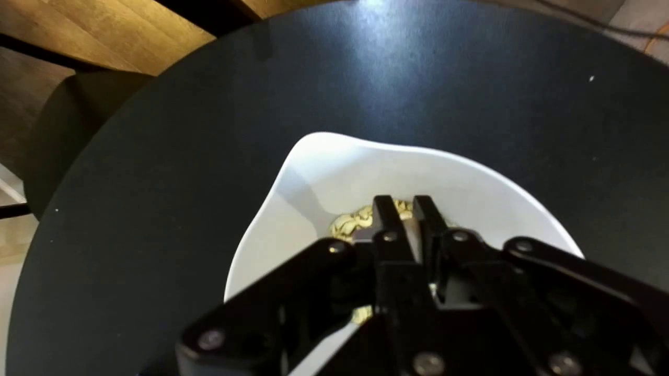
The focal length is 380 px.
which is deeper the spot at pixel (x=139, y=40) or the spot at pixel (x=365, y=136) -> spot at pixel (x=139, y=40)
From the camera, how far is the spot at pixel (x=21, y=94)? Give it in inches. A rough figure will do. Digits only. -> 65
What's the additional depth of the spot at pixel (x=620, y=170) compared with the spot at pixel (x=335, y=309)? Give it in inches. A rough figure will do. Digits only. -> 11
How far apart are the spot at pixel (x=139, y=40) and the spot at pixel (x=392, y=222) in real space, point to point? Give it in inches. A rough figure will do. Digits only. -> 67
Nearer to camera: the spot at pixel (x=392, y=222), or the spot at pixel (x=136, y=50)? -> spot at pixel (x=392, y=222)
Could you work out the distance between the spot at pixel (x=136, y=50) and the spot at pixel (x=335, y=309)? Give it in inches. A rough figure will do. Digits only. -> 67
